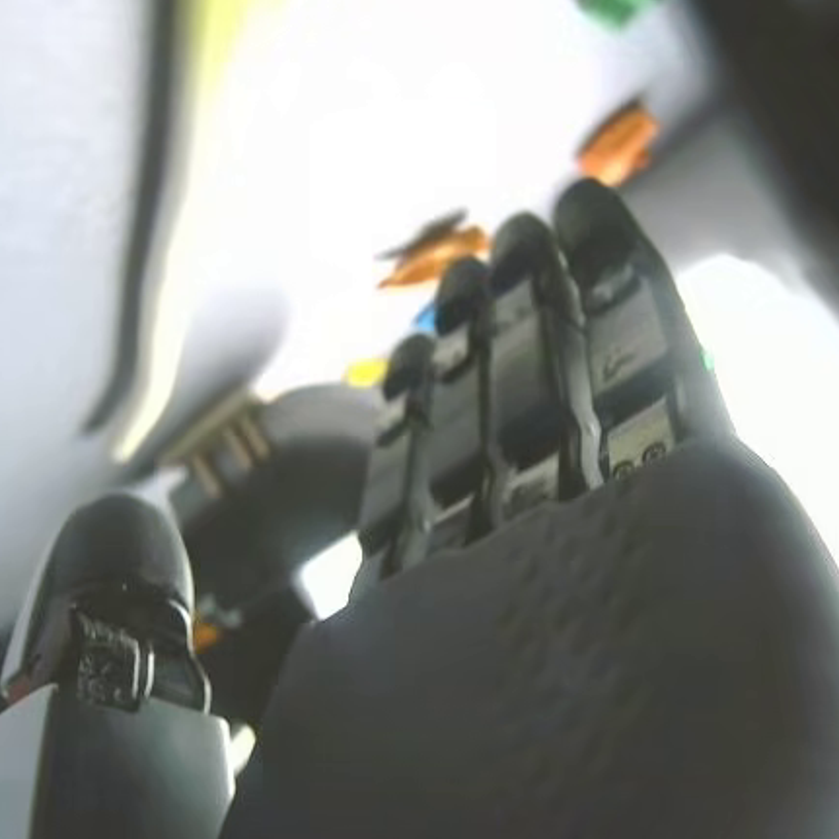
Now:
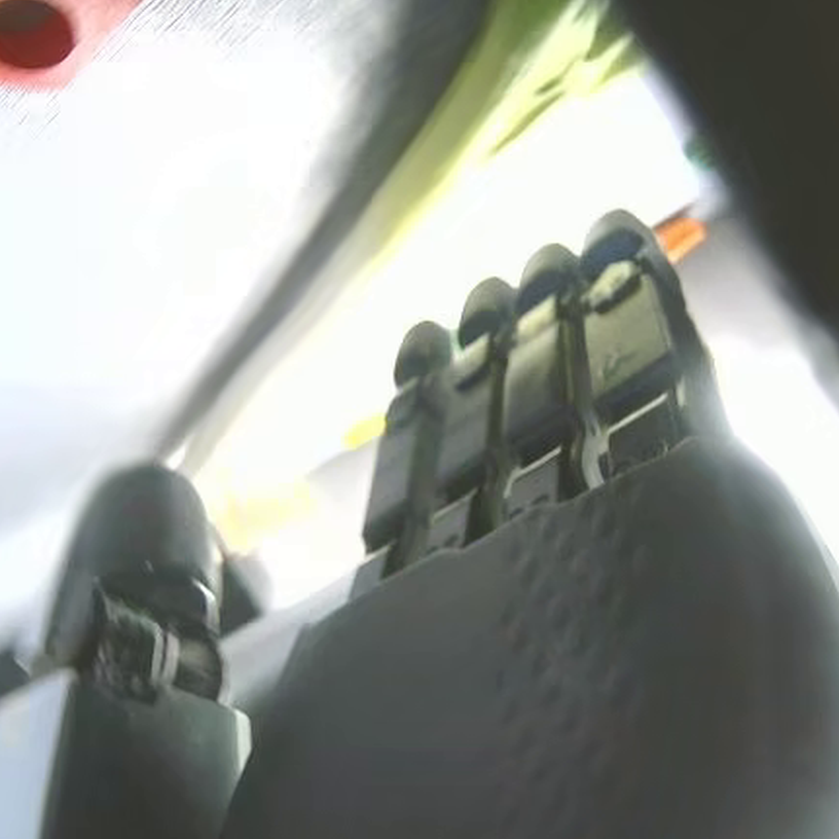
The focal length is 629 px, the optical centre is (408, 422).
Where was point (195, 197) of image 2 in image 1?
[0, 3]
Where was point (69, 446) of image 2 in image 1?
[8, 330]
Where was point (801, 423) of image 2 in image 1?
[809, 336]
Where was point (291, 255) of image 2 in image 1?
[143, 95]
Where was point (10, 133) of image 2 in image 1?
out of view
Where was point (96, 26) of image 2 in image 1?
out of view
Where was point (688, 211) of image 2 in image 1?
[639, 101]
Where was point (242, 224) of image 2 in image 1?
[67, 44]
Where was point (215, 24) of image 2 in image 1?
out of view
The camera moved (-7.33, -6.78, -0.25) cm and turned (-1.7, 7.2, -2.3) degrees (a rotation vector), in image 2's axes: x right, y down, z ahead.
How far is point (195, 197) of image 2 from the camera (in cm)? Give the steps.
In image 1: (0, 3)
Lens distortion: small
Without the rotation = (0, 3) rotated by (1.7, -7.2, 2.3) degrees = (-114, -87)
Disparity in x = -114 - 195 = -309 px
Pixels from centre = -114 - 408 = -522 px
Depth = (focal length · move right - pixels from centre · move ahead) / disparity = (629 · (-7.33) - (-522) · (-0.25)) / (-309) = (-4610.57 - 130.5) / (-309) = -4741.07 / (-309) = 15.3 cm
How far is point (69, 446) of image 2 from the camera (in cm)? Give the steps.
In image 1: (8, 330)
Lens distortion: small
Without the rotation = (8, 330) rotated by (1.7, -7.2, 2.3) degrees = (-111, 282)
Disparity in x = -111 - 69 = -180 px
Pixels from centre = -111 - 408 = -519 px
Depth = (focal length · move right - pixels from centre · move ahead) / disparity = (629 · (-7.33) - (-519) · (-0.25)) / (-180) = (-4610.57 - 129.75) / (-180) = -4740.32 / (-180) = 26.3 cm
